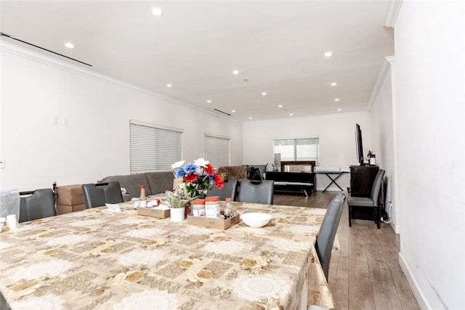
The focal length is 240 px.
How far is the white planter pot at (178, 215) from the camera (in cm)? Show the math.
Opposite edges: (170, 214), (185, 214)
Physical size ~ 10.4 cm
Size in the image = 185 - 170 = 15 px
Depth = focal length * physical size / size in the image = 240 * 10.4 / 15 = 166.4 cm
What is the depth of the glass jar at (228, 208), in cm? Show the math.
Opposite edges: (228, 197), (227, 217)
Physical size ~ 13.6 cm
Size in the image = sqrt((228 - 227)**2 + (217 - 197)**2) = 20 px
Depth = focal length * physical size / size in the image = 240 * 13.6 / 20 = 163.2 cm
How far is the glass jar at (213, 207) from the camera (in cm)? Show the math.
Opposite edges: (212, 196), (212, 218)
Physical size ~ 14.3 cm
Size in the image = 218 - 196 = 22 px
Depth = focal length * physical size / size in the image = 240 * 14.3 / 22 = 156.0 cm
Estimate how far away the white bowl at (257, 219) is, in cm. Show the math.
Opposite edges: (240, 218), (271, 218)
Physical size ~ 19.6 cm
Size in the image = 271 - 240 = 31 px
Depth = focal length * physical size / size in the image = 240 * 19.6 / 31 = 151.7 cm
